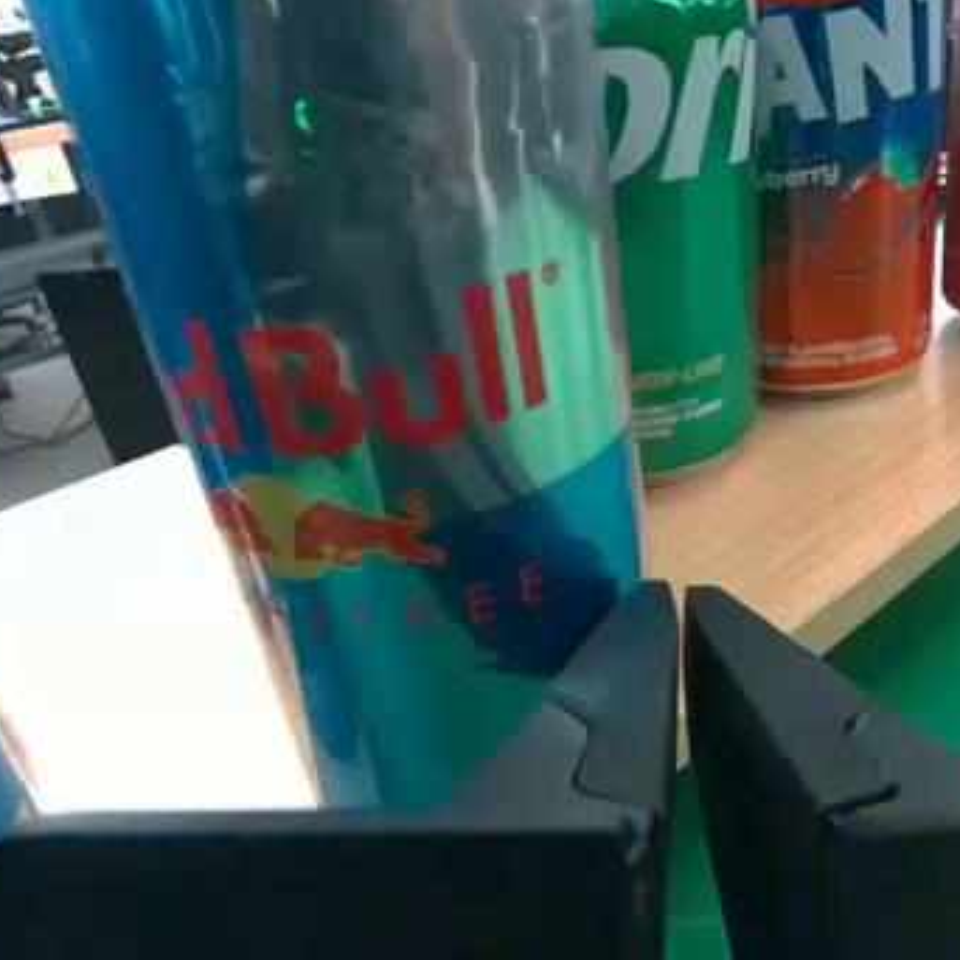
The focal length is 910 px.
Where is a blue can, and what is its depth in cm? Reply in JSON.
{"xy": [335, 102], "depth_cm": 8.4}
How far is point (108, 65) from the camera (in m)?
0.08
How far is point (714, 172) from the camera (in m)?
0.18
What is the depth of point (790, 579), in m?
0.18
